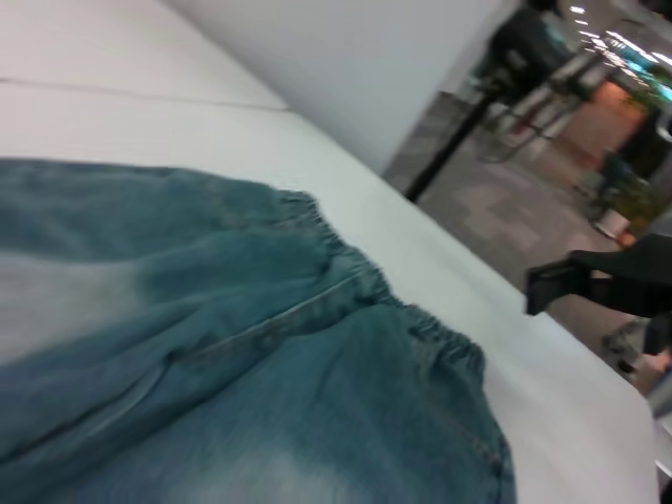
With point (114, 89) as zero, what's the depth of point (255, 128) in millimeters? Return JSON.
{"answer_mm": 141}
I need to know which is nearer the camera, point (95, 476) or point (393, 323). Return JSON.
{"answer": "point (95, 476)"}
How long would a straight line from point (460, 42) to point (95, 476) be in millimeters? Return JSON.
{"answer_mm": 770}
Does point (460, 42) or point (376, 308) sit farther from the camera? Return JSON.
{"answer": "point (460, 42)"}
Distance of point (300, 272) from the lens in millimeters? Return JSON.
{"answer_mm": 430}
